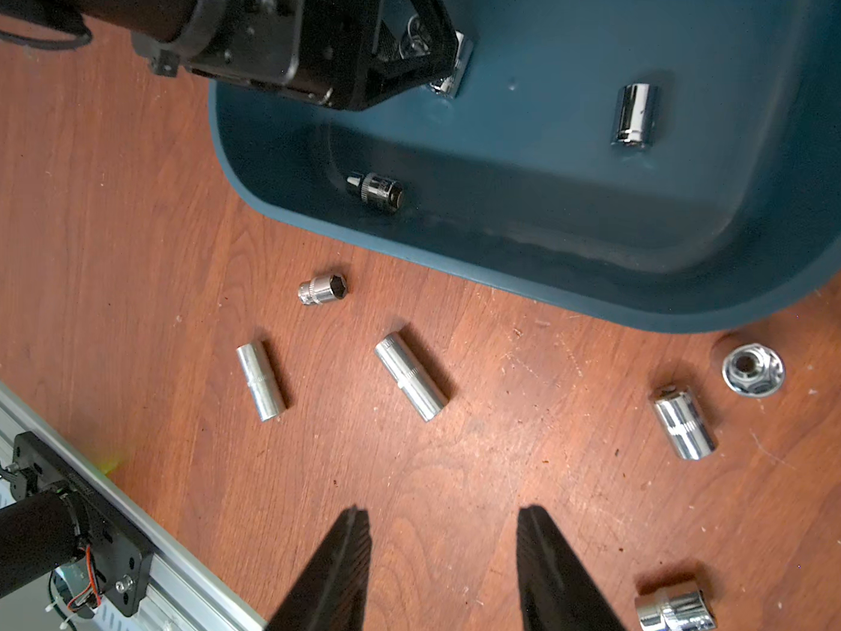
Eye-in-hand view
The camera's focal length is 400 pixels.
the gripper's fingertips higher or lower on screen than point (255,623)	Higher
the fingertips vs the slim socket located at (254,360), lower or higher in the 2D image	Lower
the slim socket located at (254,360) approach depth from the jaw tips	15 centimeters
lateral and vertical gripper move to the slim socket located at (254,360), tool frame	Left 13 centimeters / down 6 centimeters
